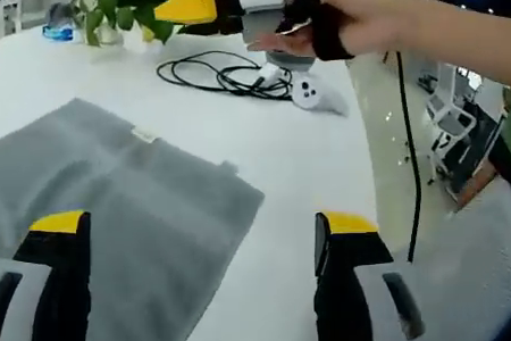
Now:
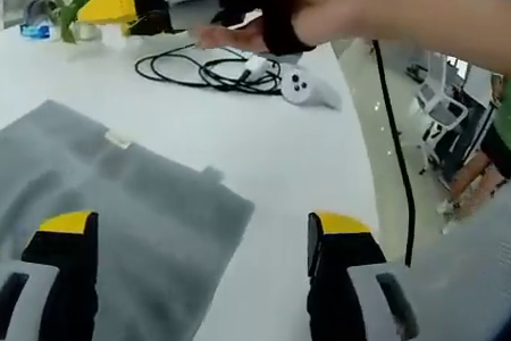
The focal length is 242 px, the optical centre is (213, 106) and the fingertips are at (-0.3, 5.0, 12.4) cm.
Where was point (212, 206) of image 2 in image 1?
[227, 195]
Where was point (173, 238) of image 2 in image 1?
[191, 220]
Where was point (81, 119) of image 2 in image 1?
[108, 116]
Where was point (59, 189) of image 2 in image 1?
[89, 176]
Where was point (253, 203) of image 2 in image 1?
[263, 193]
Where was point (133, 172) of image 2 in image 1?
[157, 163]
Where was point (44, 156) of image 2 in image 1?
[74, 147]
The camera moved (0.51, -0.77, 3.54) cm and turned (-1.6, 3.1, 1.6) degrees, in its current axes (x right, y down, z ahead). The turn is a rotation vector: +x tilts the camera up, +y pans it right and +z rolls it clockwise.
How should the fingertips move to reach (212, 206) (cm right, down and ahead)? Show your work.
In image 1: (227, 195)
Lens distortion: too large to triangulate
Depth ≈ 22.6 cm
Right of the camera ≈ -0.1 cm
Down from the camera ≈ 9.9 cm
Offset = (right, down, depth) - fingertips = (-0.1, 9.9, 22.6) - (-0.3, 5.0, 12.4) = (0.2, 4.9, 10.2) cm
Would the fingertips close on that exact spot? no
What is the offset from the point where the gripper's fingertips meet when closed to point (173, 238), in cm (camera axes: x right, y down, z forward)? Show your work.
In image 1: (191, 220)
Lens distortion: too large to triangulate
Depth ≈ 18.9 cm
Right of the camera ≈ -3.6 cm
Down from the camera ≈ 11.6 cm
Offset = (right, down, depth) - fingertips = (-3.6, 11.6, 18.9) - (-0.3, 5.0, 12.4) = (-3.3, 6.6, 6.5) cm
Would the fingertips close on that exact spot? no
